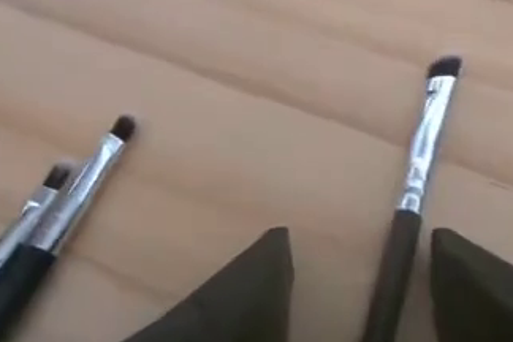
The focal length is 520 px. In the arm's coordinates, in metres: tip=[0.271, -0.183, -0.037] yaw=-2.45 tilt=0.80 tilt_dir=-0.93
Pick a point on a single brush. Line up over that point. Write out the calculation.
Single brush: pixel (414, 179)
Going straight down, the gripper lands at: (363, 253)
Offset right in the picture ≈ 0.008 m
Offset up in the picture ≈ 0.010 m
Picture right, in the arm's axes = (cos(yaw), sin(yaw)) = (cos(-2.45), sin(-2.45)) = (-0.770, -0.638)
Picture up, in the arm's axes = (-sin(yaw), cos(yaw)) = (0.638, -0.770)
Move = offset right × picture right + offset up × picture up = 0.008 × (-0.770, -0.638) + 0.010 × (0.638, -0.770) = (0.000, -0.013) m
New position = tip + move = (0.271, -0.183) + (0.000, -0.013) = (0.271, -0.196) m
Distance to move = √(0.000² + (-0.013)²) = 0.013 m
Lined up before moving (within 0.02 m)? 0.013 < 0.02, so yes
